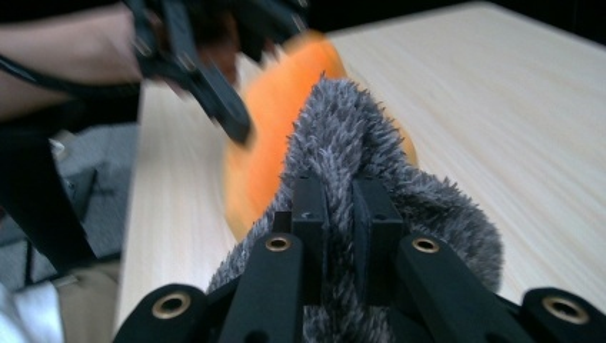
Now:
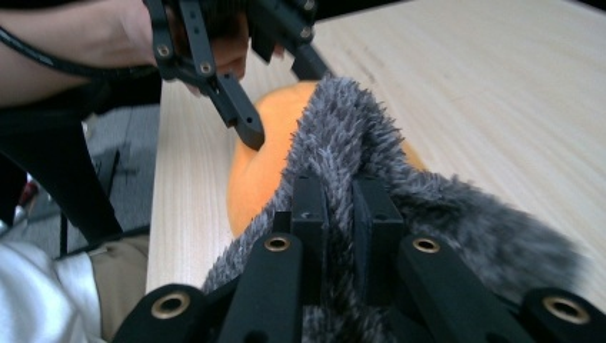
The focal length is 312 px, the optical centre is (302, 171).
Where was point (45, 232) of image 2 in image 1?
[10, 258]
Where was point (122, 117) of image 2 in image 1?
[101, 136]
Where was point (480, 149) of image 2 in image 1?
[470, 167]
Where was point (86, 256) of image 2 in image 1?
[52, 288]
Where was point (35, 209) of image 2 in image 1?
[1, 233]
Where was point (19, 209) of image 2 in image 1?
out of view
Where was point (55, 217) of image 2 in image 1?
[20, 243]
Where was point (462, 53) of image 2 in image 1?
[445, 73]
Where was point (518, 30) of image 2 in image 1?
[497, 52]
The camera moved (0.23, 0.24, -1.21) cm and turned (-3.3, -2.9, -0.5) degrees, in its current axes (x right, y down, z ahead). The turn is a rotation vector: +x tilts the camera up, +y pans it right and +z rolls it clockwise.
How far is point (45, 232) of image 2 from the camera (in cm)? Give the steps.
Same point in image 1: (10, 258)
Lens distortion: small
Corrected for the turn = (10, 258) rotated by (3.3, 2.9, 0.5) degrees = (41, 233)
Shift in x = 41 − 45 = -4 px, too small to triangulate
Depth by eye ≈ 114.7 cm
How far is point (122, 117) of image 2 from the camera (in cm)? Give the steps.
Same point in image 1: (101, 136)
Lens distortion: small
Corrected for the turn = (101, 136) rotated by (3.3, 2.9, 0.5) degrees = (122, 117)
Shift in x = 122 − 122 = 0 px, too small to triangulate
Depth by eye ≈ 159.9 cm
